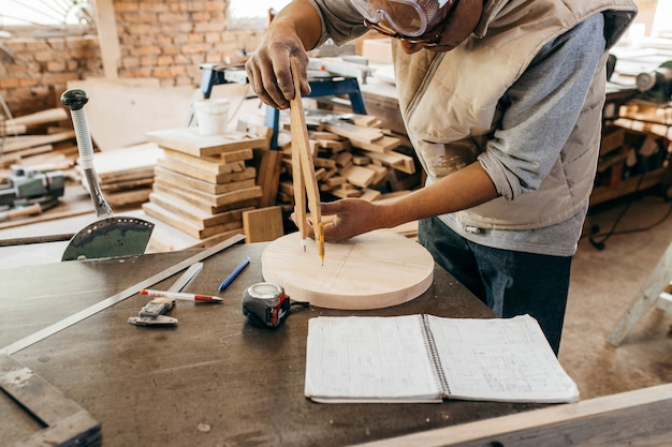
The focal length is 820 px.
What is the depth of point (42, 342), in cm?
130.5
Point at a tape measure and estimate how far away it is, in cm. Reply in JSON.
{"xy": [265, 304], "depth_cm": 132.1}
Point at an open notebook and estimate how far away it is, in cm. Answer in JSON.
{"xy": [432, 359], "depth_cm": 124.5}
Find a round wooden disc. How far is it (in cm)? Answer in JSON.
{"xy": [351, 271], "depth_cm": 144.6}
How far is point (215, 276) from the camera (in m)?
1.524
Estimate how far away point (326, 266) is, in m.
1.465
